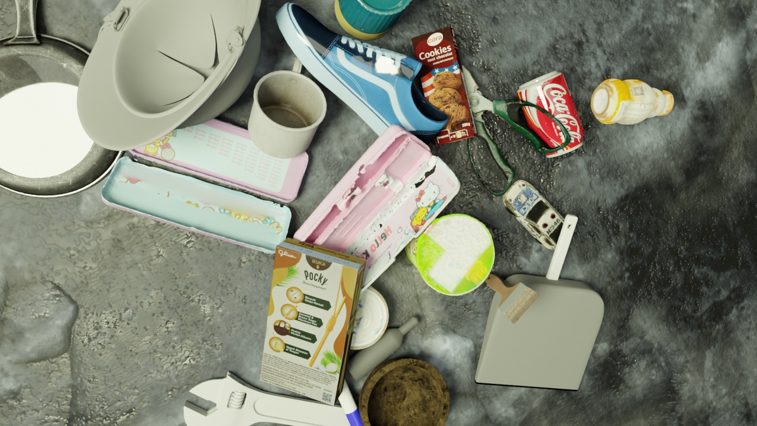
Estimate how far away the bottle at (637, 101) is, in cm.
76.4
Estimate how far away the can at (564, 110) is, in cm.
73.7
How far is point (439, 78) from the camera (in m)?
0.693
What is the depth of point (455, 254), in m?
0.644
